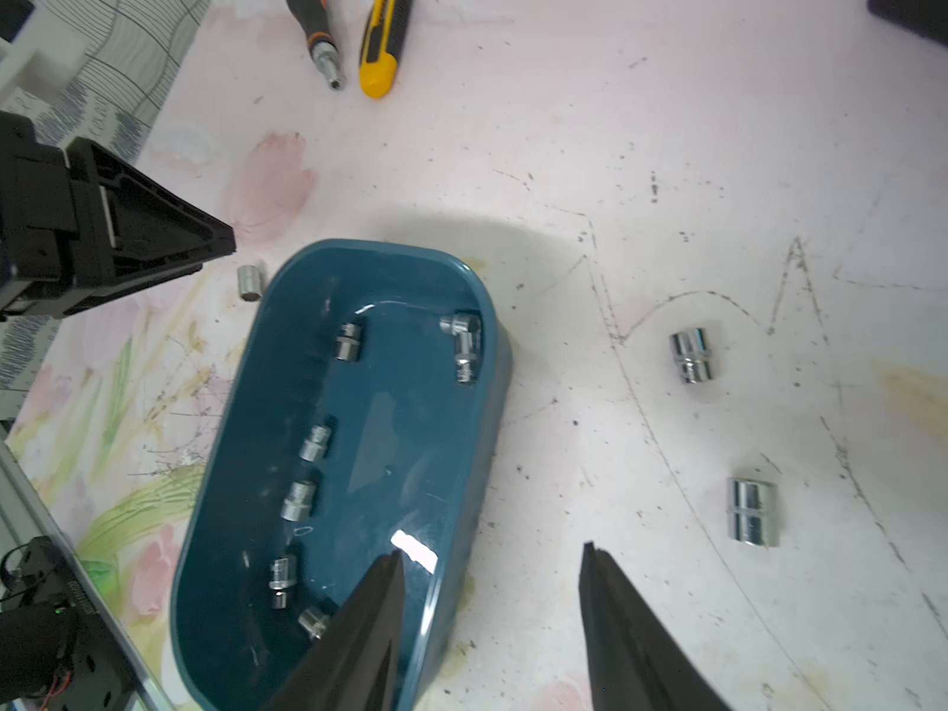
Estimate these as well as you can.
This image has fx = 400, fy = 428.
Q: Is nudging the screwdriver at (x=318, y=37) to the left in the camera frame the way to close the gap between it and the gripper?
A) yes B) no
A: B
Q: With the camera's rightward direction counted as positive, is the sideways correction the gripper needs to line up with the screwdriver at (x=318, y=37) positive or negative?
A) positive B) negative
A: B
